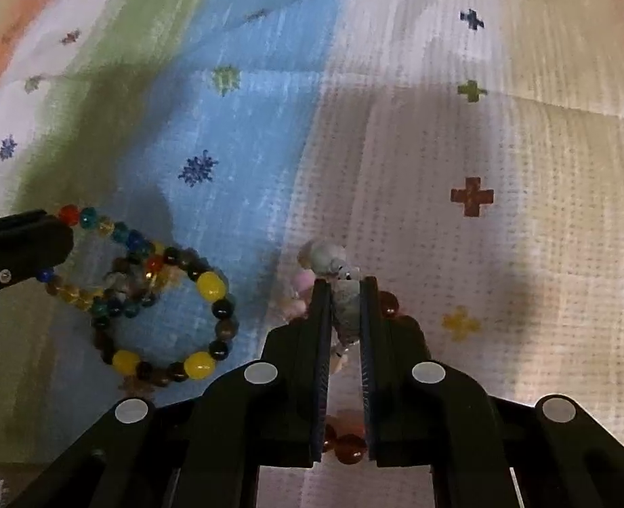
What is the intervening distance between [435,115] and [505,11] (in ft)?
0.320

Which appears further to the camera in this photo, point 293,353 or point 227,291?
point 227,291

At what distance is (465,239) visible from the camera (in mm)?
176

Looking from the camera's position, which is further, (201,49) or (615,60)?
(201,49)

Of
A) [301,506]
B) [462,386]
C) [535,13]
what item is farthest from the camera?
[535,13]

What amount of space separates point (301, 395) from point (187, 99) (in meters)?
0.208

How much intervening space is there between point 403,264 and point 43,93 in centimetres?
29.8

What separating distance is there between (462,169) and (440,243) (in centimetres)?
3.8

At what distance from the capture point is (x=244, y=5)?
0.251m

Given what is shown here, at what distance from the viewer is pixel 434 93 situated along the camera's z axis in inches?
7.85

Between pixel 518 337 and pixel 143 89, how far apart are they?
25.9cm

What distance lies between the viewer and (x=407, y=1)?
21.9 cm

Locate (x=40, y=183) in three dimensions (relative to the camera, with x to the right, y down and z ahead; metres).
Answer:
(-0.185, -0.040, 0.237)

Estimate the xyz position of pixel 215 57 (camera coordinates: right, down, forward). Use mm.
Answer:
(-63, -121, 238)

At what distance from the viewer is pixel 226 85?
9.00 inches

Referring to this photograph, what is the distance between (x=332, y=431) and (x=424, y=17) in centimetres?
22.7

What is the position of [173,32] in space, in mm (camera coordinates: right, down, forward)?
(-103, -153, 257)

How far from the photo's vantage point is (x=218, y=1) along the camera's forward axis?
0.848 ft

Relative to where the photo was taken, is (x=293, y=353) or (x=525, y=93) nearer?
(x=293, y=353)

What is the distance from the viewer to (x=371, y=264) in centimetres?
18.2

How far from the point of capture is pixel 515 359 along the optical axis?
0.514ft

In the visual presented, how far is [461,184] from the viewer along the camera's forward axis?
18.3 cm

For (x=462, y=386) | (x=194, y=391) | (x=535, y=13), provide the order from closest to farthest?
(x=462, y=386) → (x=194, y=391) → (x=535, y=13)
